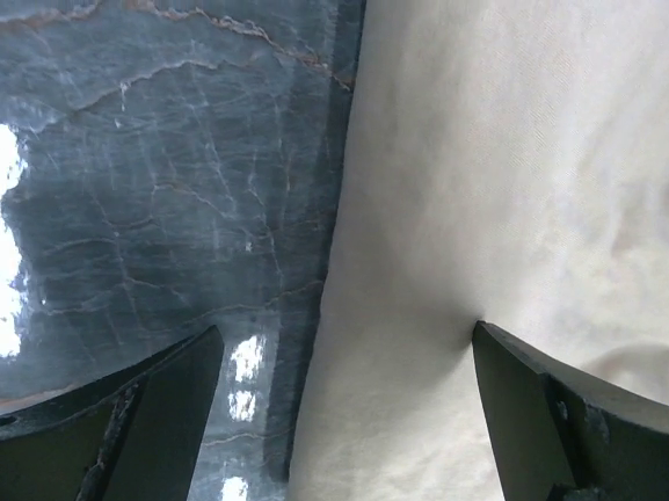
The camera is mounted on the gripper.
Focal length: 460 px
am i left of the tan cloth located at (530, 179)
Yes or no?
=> yes
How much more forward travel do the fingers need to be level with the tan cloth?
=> That'd be 4.0 cm.
